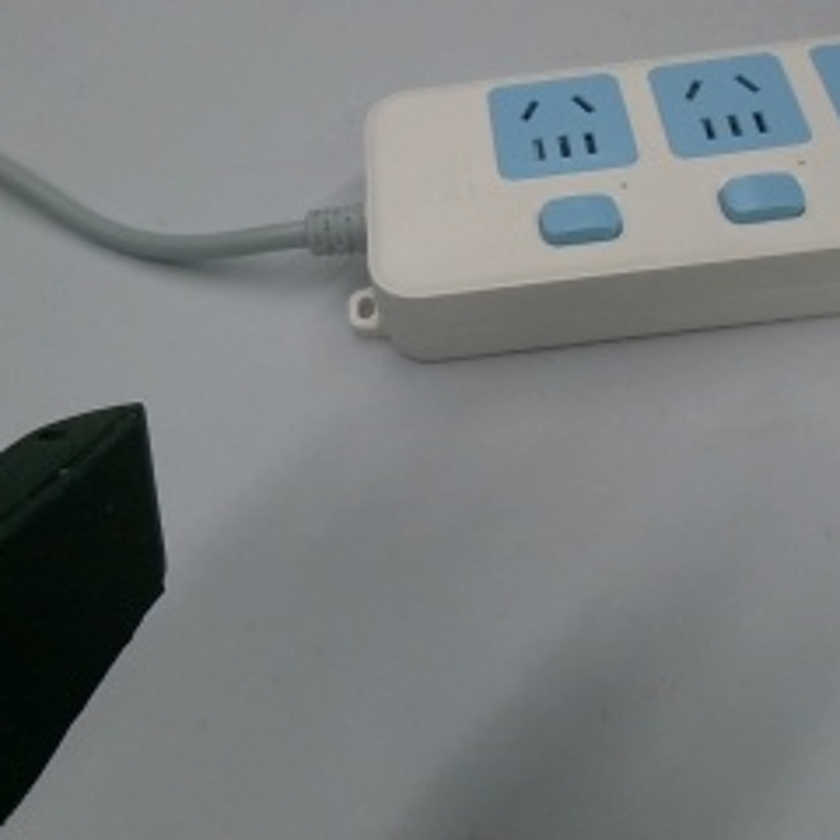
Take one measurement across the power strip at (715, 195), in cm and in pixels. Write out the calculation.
True size ≈ 7.1 cm
Edge pixels: (699, 56), (731, 324)
Size in pixels = √((731 - 699)² + (324 - 56)²) = 270 px
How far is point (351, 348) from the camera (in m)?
0.201
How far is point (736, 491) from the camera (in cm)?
17.3
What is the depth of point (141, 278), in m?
0.218
